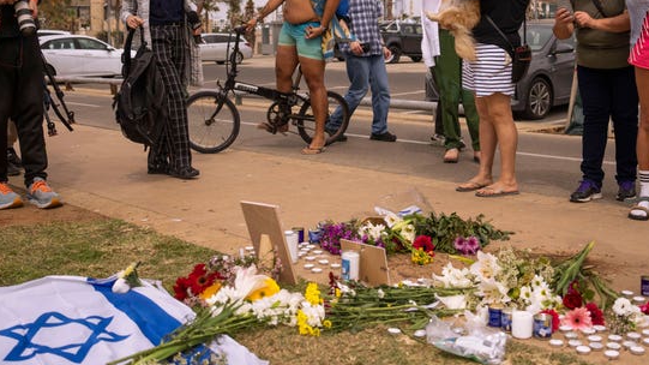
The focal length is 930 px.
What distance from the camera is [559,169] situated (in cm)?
818

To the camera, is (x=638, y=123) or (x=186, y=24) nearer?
(x=638, y=123)

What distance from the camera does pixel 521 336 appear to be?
11.8ft

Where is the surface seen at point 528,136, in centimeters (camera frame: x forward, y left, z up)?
(1109, -248, 56)

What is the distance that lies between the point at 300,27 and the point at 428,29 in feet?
4.20

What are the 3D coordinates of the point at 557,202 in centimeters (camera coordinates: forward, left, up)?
(636, -162, -14)

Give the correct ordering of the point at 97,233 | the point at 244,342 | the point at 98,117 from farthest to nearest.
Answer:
the point at 98,117 → the point at 97,233 → the point at 244,342

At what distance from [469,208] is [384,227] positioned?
4.25 feet

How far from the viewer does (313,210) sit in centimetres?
613

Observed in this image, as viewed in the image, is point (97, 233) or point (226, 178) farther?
point (226, 178)

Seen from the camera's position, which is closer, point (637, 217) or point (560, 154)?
point (637, 217)

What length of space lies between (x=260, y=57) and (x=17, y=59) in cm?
4866

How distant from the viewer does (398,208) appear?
5.33 meters

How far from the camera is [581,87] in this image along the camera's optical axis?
640 cm

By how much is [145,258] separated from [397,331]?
1.76 m

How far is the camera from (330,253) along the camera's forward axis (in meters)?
4.98

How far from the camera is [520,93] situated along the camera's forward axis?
1325 centimetres

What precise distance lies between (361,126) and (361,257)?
8.16 meters

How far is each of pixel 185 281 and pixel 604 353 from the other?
178 cm

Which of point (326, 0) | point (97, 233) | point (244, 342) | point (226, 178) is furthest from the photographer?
point (326, 0)

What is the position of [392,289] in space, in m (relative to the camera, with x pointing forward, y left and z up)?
(4.01, -0.30, -0.46)

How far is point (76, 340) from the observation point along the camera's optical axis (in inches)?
136

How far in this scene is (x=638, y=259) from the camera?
4681 millimetres
